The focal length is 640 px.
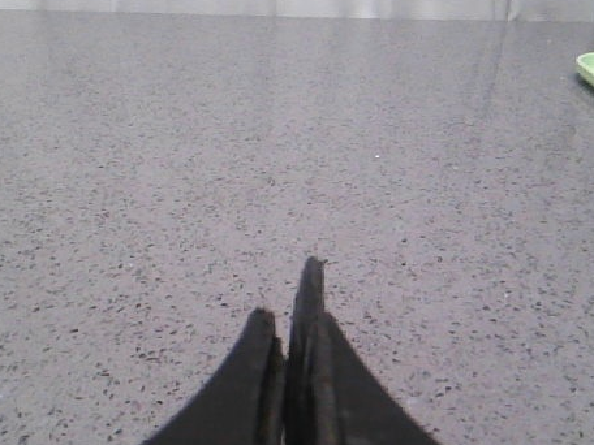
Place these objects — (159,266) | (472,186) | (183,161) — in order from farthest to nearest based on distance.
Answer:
(183,161), (472,186), (159,266)

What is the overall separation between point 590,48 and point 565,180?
12.79 inches

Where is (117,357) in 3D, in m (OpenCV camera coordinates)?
(-0.060, 0.046, 0.217)

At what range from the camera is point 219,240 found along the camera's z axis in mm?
286

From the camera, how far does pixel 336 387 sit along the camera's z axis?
0.292ft

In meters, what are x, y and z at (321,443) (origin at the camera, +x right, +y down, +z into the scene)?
(0.003, 0.027, 0.080)

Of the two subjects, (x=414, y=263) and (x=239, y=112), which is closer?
(x=414, y=263)

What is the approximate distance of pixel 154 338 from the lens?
227 millimetres

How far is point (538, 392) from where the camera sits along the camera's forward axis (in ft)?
0.68

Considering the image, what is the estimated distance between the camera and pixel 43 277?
25.9cm

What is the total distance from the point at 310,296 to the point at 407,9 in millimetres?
662

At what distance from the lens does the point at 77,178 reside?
341mm

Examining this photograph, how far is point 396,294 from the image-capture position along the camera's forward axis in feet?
0.82

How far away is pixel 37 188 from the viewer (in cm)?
33.1

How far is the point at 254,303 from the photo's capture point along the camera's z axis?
0.804 feet

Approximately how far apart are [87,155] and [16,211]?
0.232ft

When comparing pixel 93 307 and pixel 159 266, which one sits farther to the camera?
pixel 159 266

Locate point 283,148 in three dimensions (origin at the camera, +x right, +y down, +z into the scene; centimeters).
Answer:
(-0.8, -4.4, 38.0)

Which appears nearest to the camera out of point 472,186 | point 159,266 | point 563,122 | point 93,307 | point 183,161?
point 93,307

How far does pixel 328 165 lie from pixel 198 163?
0.07 metres

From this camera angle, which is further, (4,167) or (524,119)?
(524,119)

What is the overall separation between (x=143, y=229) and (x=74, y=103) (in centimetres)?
19.8

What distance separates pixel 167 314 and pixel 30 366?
49 millimetres
